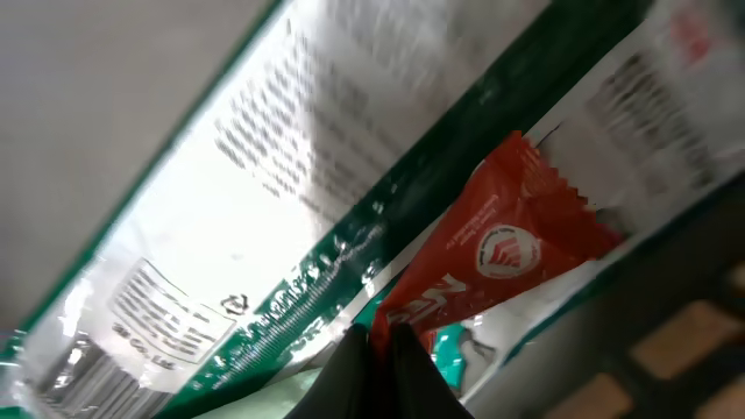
**Question:** Measured horizontally, which is nearer the right border of the photo: the barcode at (89, 390) or the red packet at (518, 232)?
(A) the red packet (B) the barcode
**Answer:** A

**Question:** If someone blew on the barcode at (89, 390) from the side facing the middle of the photo, which way would it drift in the image, right or left?
(A) right (B) left
**Answer:** B

**Question:** In pixel coordinates where y counts downward from the top row, which of the red packet at (518, 232) or the barcode at (89, 390) has the smaller y value?
(A) the red packet (B) the barcode
**Answer:** A

